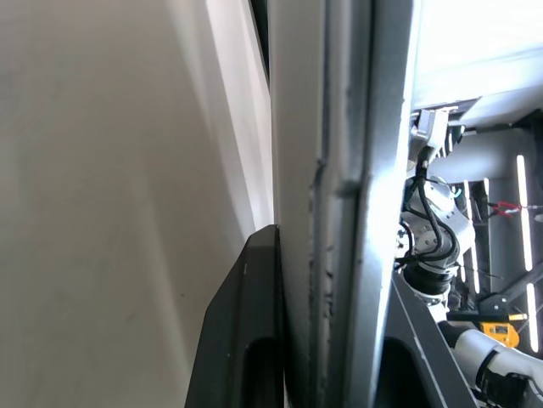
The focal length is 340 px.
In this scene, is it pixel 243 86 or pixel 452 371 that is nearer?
pixel 452 371

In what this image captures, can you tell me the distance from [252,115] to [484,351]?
17.06 inches

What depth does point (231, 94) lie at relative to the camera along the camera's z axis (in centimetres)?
24.0

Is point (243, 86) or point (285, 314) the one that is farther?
point (243, 86)

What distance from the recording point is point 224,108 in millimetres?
223

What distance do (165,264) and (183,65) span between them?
11.4 centimetres

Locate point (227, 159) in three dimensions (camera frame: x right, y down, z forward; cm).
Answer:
(-2.8, -2.8, 21.4)

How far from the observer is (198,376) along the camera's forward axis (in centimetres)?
5.8

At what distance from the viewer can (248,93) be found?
28.4 cm

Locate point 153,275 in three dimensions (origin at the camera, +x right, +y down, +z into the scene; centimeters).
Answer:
(-4.3, 2.7, 12.2)

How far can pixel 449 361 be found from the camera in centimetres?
6.1

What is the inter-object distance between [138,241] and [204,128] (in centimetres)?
9.4

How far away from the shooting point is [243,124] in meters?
0.256

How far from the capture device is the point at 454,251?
435 millimetres

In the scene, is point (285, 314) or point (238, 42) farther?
point (238, 42)

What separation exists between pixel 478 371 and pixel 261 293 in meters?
0.497

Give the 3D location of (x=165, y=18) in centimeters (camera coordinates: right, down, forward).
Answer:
(-5.6, -9.9, 17.6)

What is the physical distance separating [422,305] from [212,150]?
152 millimetres

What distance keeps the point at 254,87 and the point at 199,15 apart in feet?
0.335

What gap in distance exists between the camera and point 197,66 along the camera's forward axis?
0.649 ft

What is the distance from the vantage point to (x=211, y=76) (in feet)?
0.701
